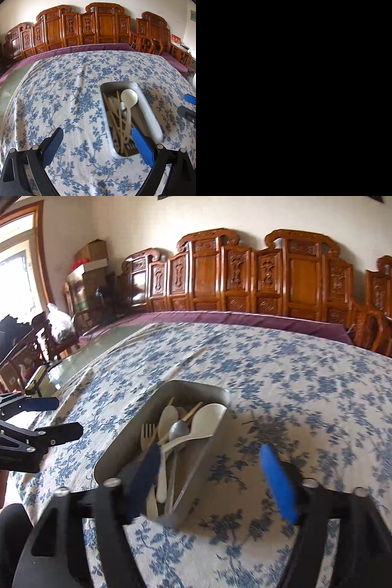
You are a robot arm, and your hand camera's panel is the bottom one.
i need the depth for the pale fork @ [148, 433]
28 cm.

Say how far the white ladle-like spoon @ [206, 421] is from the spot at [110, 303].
185 cm.

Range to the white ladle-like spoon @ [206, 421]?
28 cm.

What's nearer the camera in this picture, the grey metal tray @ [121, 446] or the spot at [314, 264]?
The grey metal tray @ [121, 446].

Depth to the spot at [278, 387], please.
34 cm.

